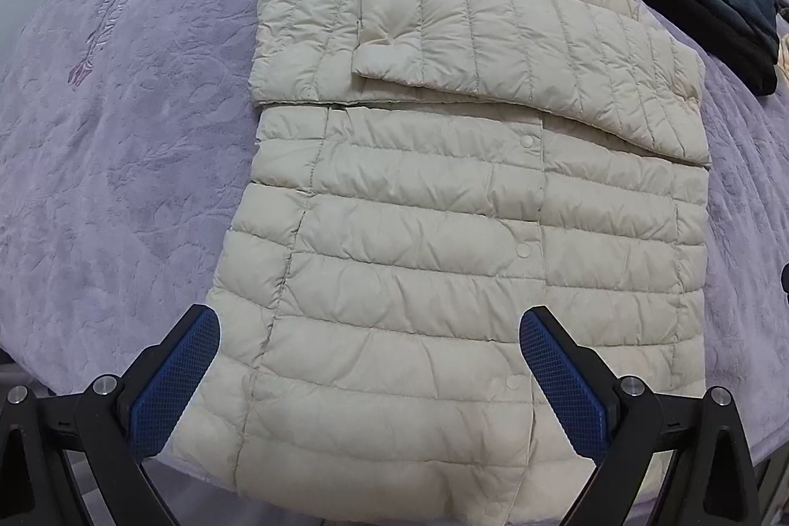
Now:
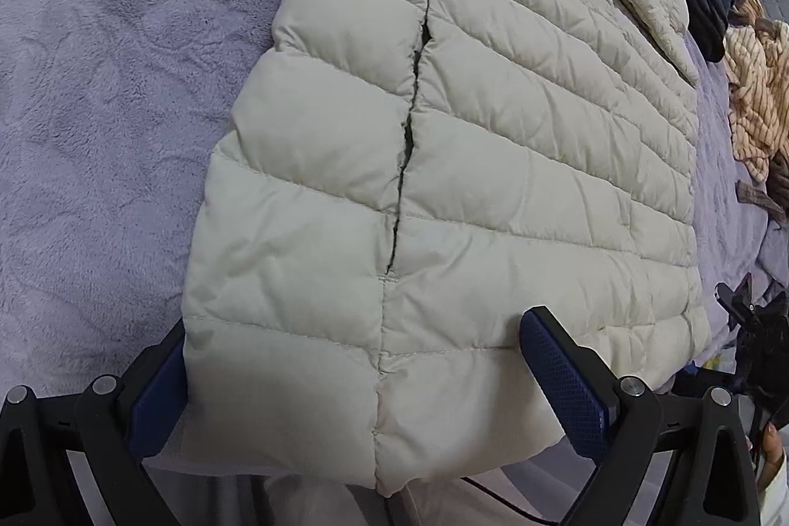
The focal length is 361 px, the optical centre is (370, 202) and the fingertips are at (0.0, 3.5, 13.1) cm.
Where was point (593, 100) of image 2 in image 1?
[467, 271]
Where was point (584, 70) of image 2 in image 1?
[452, 249]
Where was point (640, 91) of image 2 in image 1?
[573, 227]
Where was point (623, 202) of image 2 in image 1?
[507, 352]
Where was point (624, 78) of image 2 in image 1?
[544, 222]
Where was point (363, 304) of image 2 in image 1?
[233, 408]
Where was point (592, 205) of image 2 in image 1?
[440, 366]
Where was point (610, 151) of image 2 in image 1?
[485, 316]
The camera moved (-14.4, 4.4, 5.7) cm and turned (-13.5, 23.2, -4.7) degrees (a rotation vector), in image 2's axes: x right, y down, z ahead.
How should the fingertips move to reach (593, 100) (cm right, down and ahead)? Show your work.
Same point in image 1: (467, 271)
Lens distortion: too large to triangulate
Estimated depth ≈ 15.2 cm
Right of the camera ≈ 11.3 cm
Down from the camera ≈ -5.2 cm
From the fingertips = (right, down, depth) - fingertips = (11.3, -5.2, 15.2) - (0.0, 3.5, 13.1) = (11.3, -8.7, 2.1) cm
Between the fingers? no
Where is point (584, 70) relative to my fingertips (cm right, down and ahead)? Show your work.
Same point in image 1: (452, 249)
Lens distortion: too large to triangulate
Estimated depth ≈ 15.0 cm
Right of the camera ≈ 10.8 cm
Down from the camera ≈ -6.7 cm
From the fingertips = (right, down, depth) - fingertips = (10.8, -6.7, 15.0) - (0.0, 3.5, 13.1) = (10.8, -10.2, 1.9) cm
Between the fingers? no
